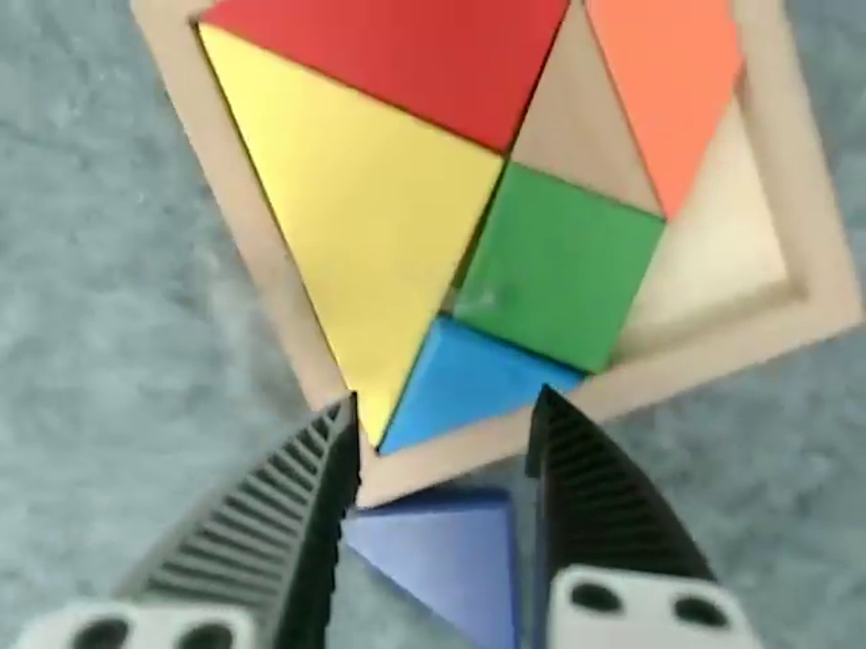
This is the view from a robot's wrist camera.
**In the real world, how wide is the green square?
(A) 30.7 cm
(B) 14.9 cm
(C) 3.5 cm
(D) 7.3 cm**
(C) 3.5 cm

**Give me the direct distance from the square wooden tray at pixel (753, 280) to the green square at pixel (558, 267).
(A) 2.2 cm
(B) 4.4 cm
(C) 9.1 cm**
(B) 4.4 cm

